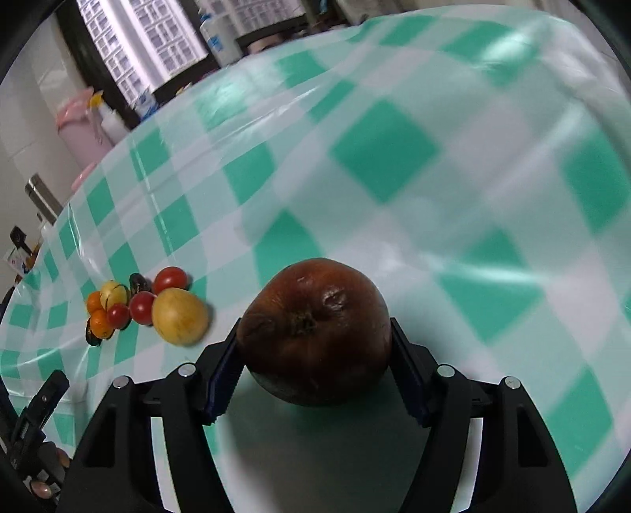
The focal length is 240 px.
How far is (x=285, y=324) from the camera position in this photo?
83 mm

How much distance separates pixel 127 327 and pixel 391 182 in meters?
0.333

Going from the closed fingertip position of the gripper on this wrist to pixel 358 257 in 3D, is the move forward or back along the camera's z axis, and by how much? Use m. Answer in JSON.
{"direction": "forward", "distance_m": 0.044}

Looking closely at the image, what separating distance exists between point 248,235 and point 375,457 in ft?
0.697

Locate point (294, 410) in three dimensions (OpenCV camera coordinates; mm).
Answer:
(-13, 87, 121)

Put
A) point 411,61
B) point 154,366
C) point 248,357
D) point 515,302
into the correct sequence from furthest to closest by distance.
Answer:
point 154,366 > point 411,61 > point 515,302 > point 248,357

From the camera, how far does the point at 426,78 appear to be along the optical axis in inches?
4.69

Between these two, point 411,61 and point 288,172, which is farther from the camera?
point 288,172

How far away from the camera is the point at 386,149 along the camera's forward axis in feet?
0.474

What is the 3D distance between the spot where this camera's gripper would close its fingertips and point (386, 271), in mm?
62

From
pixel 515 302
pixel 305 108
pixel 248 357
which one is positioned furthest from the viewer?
pixel 305 108

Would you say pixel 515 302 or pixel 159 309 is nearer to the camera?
pixel 515 302

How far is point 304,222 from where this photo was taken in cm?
19.4

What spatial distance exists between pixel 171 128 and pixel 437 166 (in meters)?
0.308

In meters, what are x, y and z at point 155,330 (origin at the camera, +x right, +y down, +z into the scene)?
(-0.171, 0.075, 0.207)

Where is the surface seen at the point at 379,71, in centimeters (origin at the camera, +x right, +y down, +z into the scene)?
(5.7, -17.3, 16.7)

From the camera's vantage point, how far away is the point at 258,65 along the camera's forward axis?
238 mm

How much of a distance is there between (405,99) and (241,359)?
182mm

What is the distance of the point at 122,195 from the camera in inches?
9.65

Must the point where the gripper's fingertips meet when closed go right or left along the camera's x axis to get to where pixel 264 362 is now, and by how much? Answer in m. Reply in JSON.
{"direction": "left", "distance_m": 0.020}

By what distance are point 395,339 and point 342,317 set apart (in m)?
0.034

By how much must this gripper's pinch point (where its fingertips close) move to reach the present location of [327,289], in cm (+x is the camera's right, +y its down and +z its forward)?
(0.2, -2.6, -4.5)

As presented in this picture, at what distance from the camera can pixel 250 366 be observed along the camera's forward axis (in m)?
0.086

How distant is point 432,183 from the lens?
13.8cm

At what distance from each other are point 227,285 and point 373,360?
0.164 meters

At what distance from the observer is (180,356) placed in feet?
0.571

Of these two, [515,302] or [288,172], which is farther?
[288,172]
